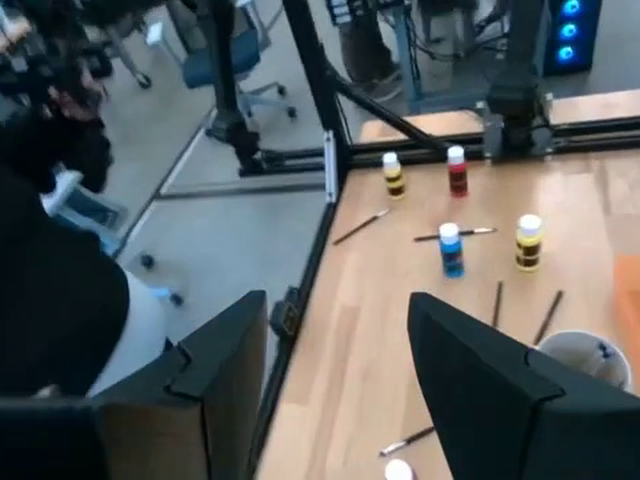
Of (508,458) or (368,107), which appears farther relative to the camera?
(368,107)

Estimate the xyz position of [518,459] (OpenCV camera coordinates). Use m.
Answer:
(0.029, 0.032, 0.065)

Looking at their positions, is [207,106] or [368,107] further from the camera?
[207,106]

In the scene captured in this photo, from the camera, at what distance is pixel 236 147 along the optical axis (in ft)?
3.36

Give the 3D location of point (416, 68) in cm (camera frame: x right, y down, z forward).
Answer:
(46.6, -83.1, 210.8)

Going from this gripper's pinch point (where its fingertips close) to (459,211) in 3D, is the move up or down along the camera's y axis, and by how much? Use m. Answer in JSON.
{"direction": "up", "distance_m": 0.072}

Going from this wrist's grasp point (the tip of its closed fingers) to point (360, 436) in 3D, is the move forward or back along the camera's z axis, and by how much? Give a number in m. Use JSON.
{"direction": "forward", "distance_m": 0.484}

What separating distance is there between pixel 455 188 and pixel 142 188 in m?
2.53

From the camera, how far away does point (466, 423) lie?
7.9cm

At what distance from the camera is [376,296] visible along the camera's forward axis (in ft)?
2.45

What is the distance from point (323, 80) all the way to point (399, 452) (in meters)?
0.66

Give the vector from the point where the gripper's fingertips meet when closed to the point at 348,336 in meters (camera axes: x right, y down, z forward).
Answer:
(0.040, 0.139, 0.598)

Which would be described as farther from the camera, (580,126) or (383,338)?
(580,126)

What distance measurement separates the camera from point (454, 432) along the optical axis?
8.4 centimetres

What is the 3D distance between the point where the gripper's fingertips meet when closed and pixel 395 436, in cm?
54.0

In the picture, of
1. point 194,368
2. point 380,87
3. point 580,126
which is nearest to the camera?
point 194,368

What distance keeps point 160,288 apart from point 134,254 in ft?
1.33

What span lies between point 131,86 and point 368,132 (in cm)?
407.6

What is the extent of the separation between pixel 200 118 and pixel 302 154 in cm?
258.1

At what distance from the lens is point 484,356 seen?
0.239 feet

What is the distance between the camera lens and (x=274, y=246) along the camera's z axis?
2125 millimetres

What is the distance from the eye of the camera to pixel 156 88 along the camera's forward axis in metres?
4.09

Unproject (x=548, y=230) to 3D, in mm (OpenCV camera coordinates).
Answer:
(382, -17, 739)

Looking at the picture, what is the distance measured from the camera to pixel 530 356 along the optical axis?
0.238 feet

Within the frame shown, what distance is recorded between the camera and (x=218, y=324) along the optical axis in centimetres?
8.3

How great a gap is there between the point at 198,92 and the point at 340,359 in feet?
11.61

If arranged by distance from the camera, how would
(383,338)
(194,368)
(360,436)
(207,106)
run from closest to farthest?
(194,368)
(360,436)
(383,338)
(207,106)
